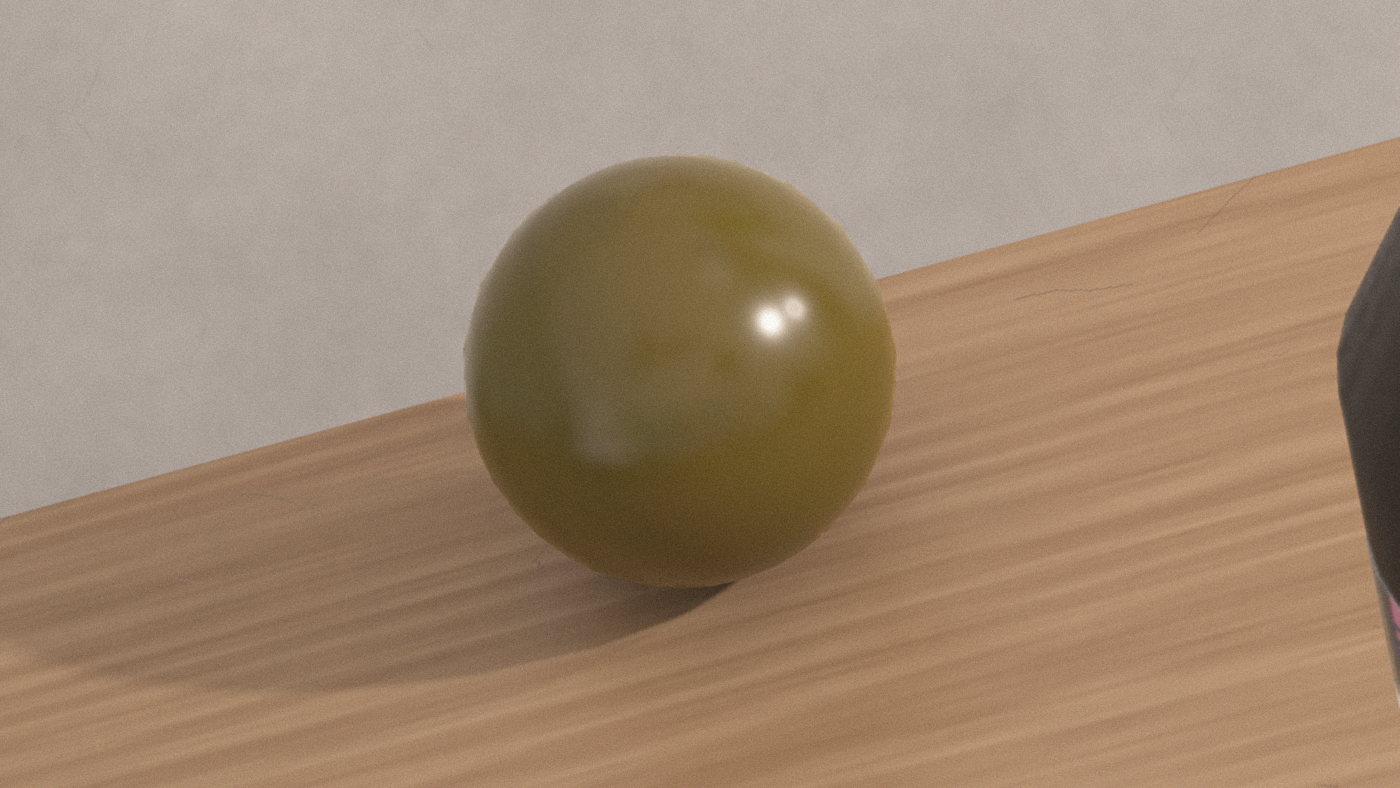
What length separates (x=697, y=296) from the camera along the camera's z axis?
2.054 feet

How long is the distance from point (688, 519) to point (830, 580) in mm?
33

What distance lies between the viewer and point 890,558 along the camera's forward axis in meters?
0.659

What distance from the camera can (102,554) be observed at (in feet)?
2.289

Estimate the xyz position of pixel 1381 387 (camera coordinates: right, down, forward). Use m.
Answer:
(0.062, -0.001, 0.455)

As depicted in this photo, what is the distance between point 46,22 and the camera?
96.7cm

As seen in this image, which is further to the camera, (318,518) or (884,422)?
(318,518)

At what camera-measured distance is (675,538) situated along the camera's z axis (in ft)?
2.081

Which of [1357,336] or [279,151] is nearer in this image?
[1357,336]

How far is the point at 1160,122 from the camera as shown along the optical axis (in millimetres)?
1018

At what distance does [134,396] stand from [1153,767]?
0.445 meters

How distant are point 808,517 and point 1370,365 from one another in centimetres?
18.9

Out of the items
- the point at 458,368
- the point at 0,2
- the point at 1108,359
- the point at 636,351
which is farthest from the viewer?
the point at 458,368

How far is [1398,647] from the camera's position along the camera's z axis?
0.474 m

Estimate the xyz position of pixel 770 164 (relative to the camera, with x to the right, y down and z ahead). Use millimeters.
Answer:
(14, -47, 1011)

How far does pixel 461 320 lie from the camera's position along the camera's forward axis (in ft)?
3.362
